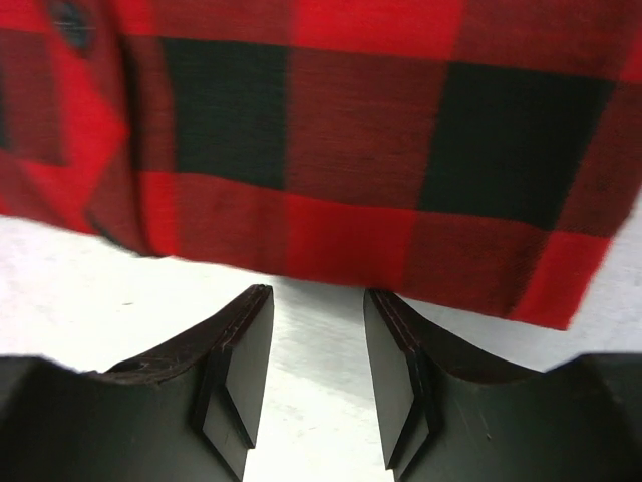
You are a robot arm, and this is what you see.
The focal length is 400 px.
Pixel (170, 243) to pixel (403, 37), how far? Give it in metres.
about 0.104 m
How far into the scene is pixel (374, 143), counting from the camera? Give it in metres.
about 0.114 m
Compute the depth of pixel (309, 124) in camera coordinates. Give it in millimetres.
about 115 mm
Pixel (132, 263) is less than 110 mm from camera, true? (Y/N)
N
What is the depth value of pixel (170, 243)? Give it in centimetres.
about 14.6 cm
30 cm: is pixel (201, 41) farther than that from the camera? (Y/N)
N
